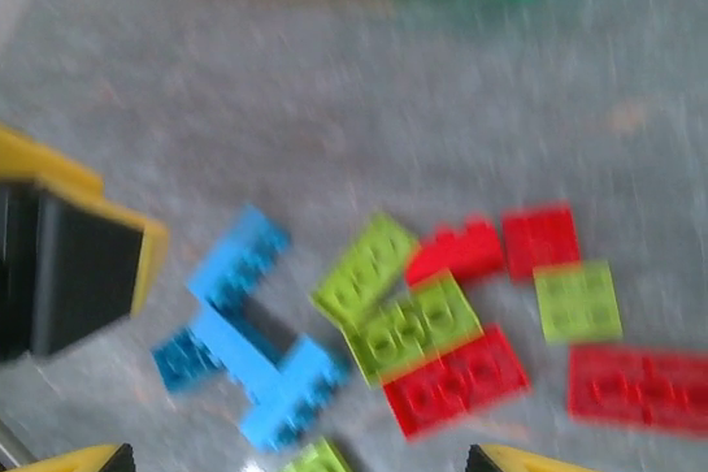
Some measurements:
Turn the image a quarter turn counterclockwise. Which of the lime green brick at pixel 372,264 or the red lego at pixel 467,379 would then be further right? the red lego
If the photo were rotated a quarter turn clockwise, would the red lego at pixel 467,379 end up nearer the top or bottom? bottom
